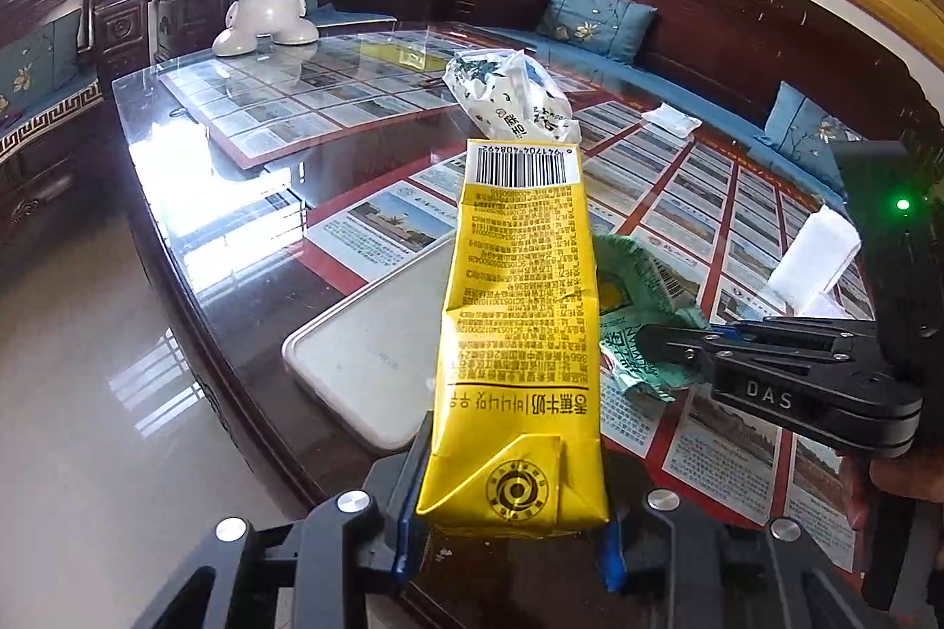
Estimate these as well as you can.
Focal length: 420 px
Not the length, the width: how wide is the yellow carton at (x=517, y=341)? Measure in millimeters. Leave out the unit.
Answer:
37
Out of the yellow carton at (x=517, y=341) and the white phone at (x=370, y=355), which one is the farther away?
Answer:
white phone
need distance the yellow carton at (x=517, y=341) to the white phone at (x=370, y=355)
Measure in millimeters. Leave out the unit.
Answer:
99
Camera-to-green wrapper at (x=643, y=307) range? Measure in millimeters. Leave out the unit.
Answer:
202
